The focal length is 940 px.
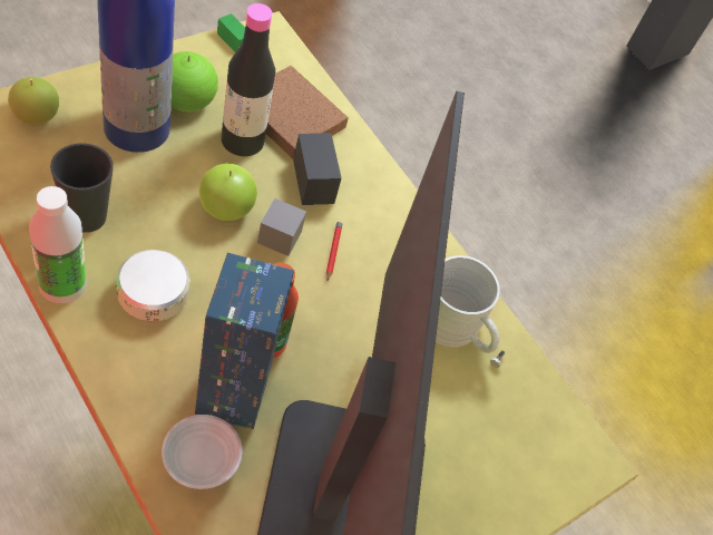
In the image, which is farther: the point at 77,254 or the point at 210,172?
the point at 210,172

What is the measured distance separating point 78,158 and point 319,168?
0.987 feet

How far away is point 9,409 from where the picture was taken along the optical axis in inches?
70.32

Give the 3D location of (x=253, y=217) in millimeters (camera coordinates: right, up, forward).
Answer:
(-136, 65, 1239)

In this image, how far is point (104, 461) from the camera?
176.4cm

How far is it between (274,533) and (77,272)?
0.371 m

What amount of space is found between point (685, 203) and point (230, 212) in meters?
1.608

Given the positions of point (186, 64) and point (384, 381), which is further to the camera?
point (186, 64)

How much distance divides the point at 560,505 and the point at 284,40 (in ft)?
2.607

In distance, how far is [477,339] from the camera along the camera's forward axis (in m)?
1.170

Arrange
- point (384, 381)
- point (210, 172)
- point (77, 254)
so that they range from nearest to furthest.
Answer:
point (384, 381) → point (77, 254) → point (210, 172)

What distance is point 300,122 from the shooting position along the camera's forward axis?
1.317 metres

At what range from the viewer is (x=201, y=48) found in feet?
4.567

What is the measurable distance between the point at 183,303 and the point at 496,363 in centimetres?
39.4

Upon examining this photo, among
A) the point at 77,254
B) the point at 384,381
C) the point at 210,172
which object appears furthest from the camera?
the point at 210,172

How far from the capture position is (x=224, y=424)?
1.050m

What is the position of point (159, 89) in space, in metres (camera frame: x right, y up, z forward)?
(-0.247, 0.223, 1.184)

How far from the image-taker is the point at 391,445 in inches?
29.67

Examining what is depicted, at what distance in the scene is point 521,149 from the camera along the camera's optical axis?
7.941 ft

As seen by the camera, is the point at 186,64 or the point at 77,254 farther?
the point at 186,64

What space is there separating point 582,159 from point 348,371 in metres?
1.493

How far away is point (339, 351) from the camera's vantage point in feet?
3.778

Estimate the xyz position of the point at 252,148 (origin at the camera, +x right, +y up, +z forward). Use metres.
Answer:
(-0.142, 0.162, 1.285)
